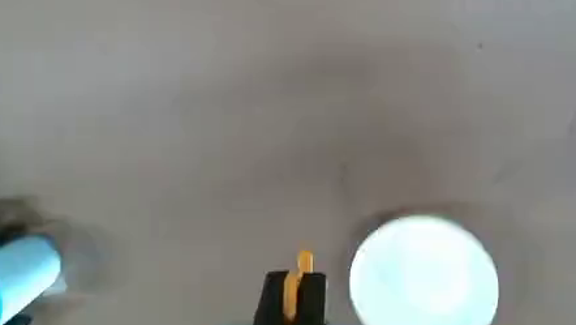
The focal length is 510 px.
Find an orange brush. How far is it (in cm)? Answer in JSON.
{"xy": [296, 276], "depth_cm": 14.7}
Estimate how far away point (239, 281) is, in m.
0.495
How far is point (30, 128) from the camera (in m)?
0.509
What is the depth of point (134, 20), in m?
0.464
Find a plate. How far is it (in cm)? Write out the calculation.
Location: (422, 281)
Opposite edges: (349, 272), (499, 291)
Size in pixels = √((499 - 349)² + (291 - 272)²) = 151 px
Actual size ≈ 12.0 cm
Depth = focal length · actual size / size in pixels = 510 · 12.0 / 151 = 40.5 cm
